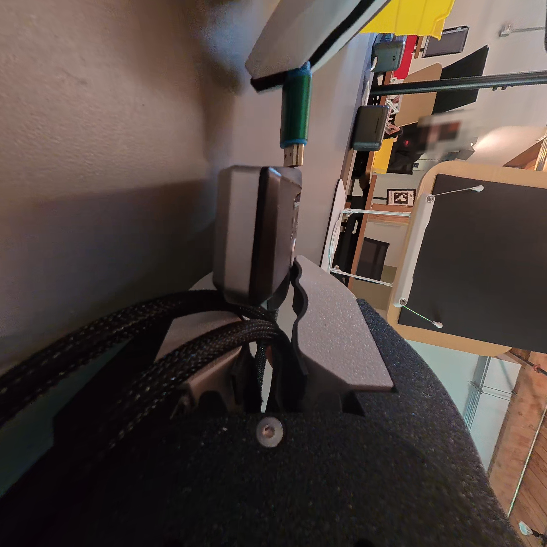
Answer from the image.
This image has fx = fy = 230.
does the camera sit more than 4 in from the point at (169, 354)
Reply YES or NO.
NO
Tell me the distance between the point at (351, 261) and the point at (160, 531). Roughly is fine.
approximately 73 in
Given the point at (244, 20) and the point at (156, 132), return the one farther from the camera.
the point at (244, 20)
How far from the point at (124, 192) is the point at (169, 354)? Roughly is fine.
approximately 2 in
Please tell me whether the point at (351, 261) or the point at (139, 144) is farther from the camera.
the point at (351, 261)
